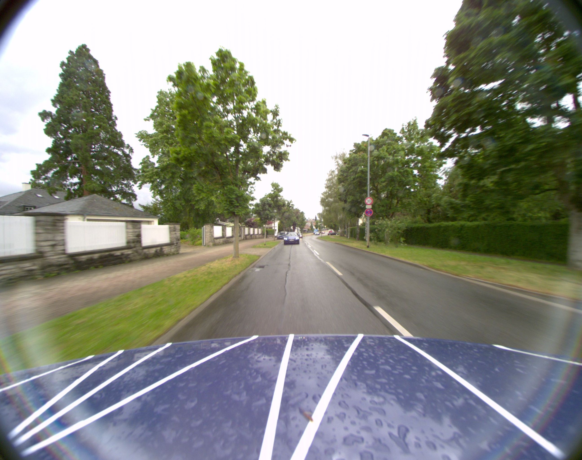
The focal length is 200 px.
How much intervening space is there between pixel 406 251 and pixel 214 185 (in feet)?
47.9

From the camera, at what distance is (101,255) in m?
7.77

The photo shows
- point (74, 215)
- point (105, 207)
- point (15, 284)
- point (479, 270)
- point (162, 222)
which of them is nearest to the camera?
point (15, 284)

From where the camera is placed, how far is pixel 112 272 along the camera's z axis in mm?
7638

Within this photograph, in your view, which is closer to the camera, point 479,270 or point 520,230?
point 479,270

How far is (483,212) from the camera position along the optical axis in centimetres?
815

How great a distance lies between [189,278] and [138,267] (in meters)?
3.91

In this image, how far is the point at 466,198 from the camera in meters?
8.57

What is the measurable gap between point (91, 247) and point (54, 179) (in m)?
27.2

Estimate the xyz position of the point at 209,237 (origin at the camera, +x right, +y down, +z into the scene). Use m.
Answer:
(-7.33, 0.49, 18.08)

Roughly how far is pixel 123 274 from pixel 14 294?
240 cm

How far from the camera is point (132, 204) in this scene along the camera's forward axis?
30.7 metres

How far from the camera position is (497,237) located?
1356 cm

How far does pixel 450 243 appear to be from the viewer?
17.5 meters

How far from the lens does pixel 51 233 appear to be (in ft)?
20.2

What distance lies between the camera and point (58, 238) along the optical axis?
20.9ft

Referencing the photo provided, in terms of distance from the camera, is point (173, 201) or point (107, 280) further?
point (173, 201)

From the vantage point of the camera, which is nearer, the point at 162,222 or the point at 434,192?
the point at 434,192

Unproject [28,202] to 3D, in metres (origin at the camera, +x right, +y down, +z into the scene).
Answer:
(-35.49, -4.07, 27.51)

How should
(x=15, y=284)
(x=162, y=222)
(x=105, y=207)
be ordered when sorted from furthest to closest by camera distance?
(x=162, y=222) → (x=105, y=207) → (x=15, y=284)

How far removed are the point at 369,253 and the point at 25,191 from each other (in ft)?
154

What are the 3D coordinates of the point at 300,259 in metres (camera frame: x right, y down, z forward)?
(0.49, 1.63, 12.46)

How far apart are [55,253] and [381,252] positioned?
15.9 metres
